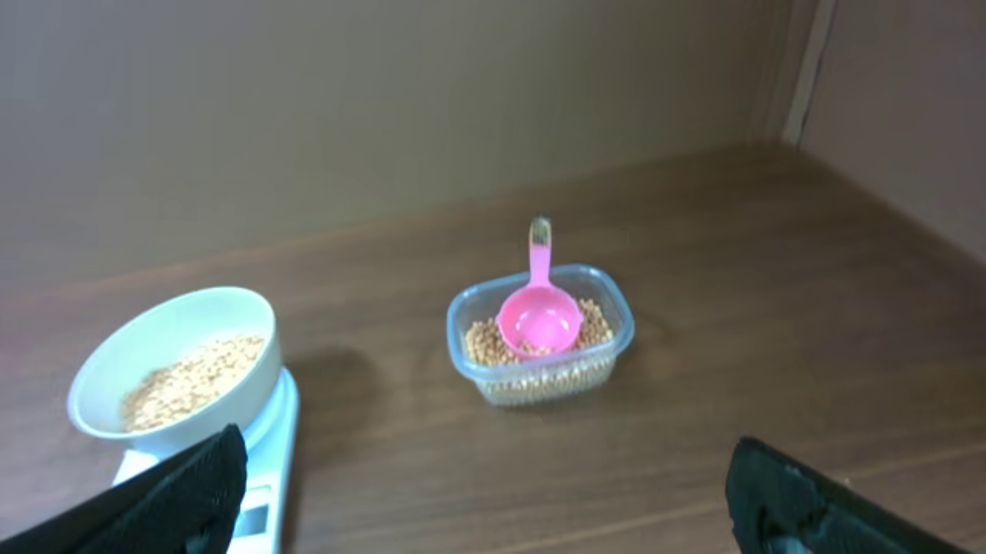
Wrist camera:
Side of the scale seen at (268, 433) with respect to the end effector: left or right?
For the scale, it's left.
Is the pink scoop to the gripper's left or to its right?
Should be right.
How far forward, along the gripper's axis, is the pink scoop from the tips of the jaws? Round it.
Roughly 35 cm.
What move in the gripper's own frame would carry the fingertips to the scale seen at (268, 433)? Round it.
Move the gripper 20 cm left, 24 cm down and 27 cm forward.
